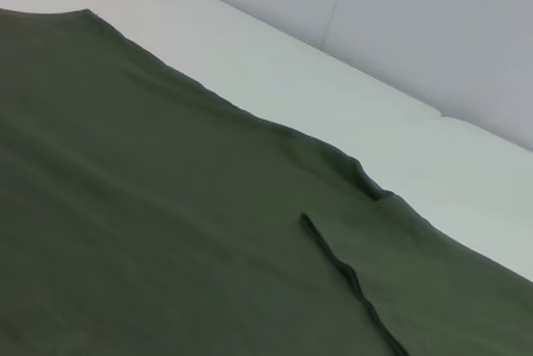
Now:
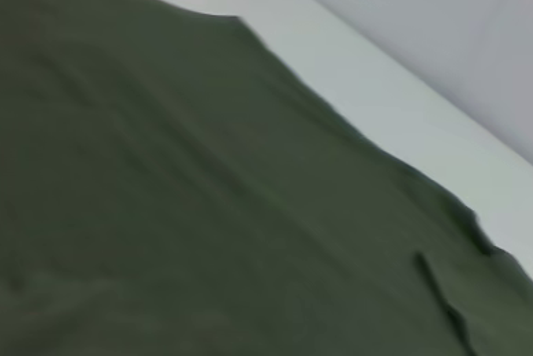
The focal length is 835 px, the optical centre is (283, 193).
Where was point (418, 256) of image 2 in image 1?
[303, 217]
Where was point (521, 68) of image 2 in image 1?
[385, 5]
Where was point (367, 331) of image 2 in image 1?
[254, 309]
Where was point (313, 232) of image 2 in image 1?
[188, 219]
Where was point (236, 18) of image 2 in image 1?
[86, 11]
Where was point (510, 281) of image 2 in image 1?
[400, 221]
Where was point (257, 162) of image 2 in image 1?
[120, 158]
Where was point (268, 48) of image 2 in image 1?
[123, 36]
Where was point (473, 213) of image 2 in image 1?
[355, 161]
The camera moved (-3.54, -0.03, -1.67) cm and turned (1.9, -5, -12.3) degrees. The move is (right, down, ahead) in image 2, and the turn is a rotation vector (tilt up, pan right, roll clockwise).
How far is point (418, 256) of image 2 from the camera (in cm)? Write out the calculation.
Match in image 1: (303, 217)
Lens distortion: small
With the camera's turn undone = (303, 217) rotated by (-1.9, 5, 12.3) degrees = (367, 256)
Disparity in x = 367 - 418 = -51 px
Pixels from centre = 367 - 283 = 84 px
Depth = (focal length × move right - pixels from centre × move ahead) / disparity = (835 × (-3.54) - 84 × (-1.67)) / (-51) = (-2955.9 - (-140.28)) / (-51) = -2815.62 / (-51) = 55.2 cm
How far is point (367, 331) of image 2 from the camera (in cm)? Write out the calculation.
Match in image 1: (254, 309)
Lens distortion: small
With the camera's turn undone = (254, 309) rotated by (-1.9, 5, 12.3) degrees = (299, 336)
Disparity in x = 299 - 367 = -68 px
Pixels from centre = 299 - 283 = 16 px
Depth = (focal length × move right - pixels from centre × move ahead) / disparity = (835 × (-3.54) - 16 × (-1.67)) / (-68) = (-2955.9 - (-26.72)) / (-68) = -2929.18 / (-68) = 43.1 cm
